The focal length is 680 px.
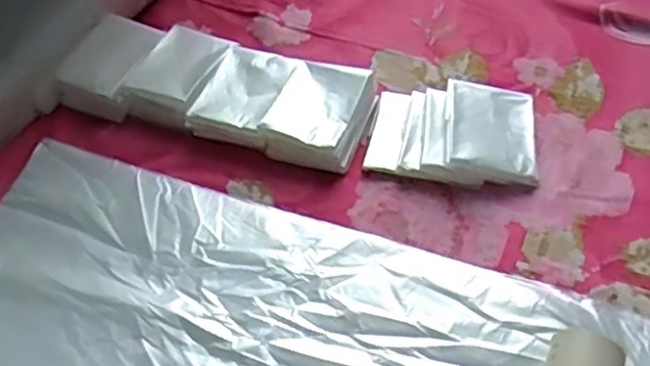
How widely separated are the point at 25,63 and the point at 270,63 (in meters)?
0.202

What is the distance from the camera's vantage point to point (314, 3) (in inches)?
24.92

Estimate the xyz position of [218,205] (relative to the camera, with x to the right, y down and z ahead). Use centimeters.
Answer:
(-7.6, 1.6, 49.0)

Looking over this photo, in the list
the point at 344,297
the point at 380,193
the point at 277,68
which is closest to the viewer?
the point at 344,297

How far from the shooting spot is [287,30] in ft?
2.007

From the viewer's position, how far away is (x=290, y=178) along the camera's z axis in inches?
19.92

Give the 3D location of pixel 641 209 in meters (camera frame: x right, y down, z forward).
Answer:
(0.214, 0.018, 0.453)

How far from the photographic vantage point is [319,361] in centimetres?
40.7

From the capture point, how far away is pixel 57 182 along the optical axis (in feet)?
1.698

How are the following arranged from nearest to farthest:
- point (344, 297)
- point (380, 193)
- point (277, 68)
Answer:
point (344, 297) < point (380, 193) < point (277, 68)

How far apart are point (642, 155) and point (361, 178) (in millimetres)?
203

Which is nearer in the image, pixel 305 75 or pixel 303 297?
pixel 303 297

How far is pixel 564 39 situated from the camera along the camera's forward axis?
22.34 inches

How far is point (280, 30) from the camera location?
610mm

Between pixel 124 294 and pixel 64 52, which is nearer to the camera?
pixel 124 294

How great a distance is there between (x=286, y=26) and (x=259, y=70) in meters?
0.085

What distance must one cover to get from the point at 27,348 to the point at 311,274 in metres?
0.184

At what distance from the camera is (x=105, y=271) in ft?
1.518

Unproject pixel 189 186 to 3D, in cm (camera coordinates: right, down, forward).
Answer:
(-10.0, 0.3, 50.3)

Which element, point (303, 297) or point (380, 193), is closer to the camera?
point (303, 297)

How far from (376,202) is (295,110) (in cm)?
9.6

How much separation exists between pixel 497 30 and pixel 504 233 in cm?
21.0

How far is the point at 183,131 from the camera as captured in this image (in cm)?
54.9
